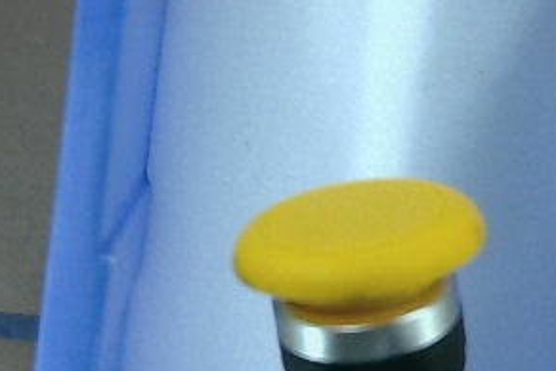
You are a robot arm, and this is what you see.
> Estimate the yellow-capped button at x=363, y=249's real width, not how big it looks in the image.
4.2 cm
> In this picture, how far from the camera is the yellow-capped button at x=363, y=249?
14.2 cm
